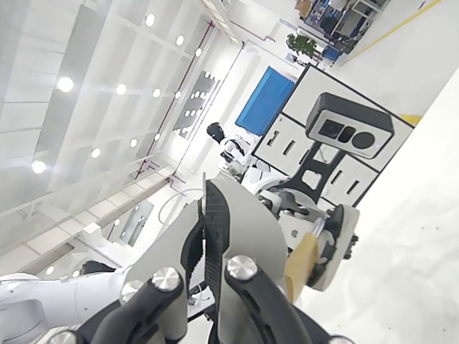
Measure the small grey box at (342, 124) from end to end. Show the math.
Physical span: about 6.8 cm
Edge pixels: (310, 113), (388, 140)
Span in pixels = sqrt((388 - 310)^2 + (140 - 113)^2) = 83 px
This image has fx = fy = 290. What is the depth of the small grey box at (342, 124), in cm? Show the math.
Depth = focal length * physical span / span in pixels = 290 * 6.8 / 83 = 23.8 cm
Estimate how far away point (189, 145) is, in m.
6.513
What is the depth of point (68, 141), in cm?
482.8
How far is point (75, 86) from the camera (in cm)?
435.6
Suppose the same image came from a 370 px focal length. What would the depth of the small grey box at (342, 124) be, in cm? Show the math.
Depth = focal length * physical span / span in pixels = 370 * 6.8 / 83 = 30.3 cm
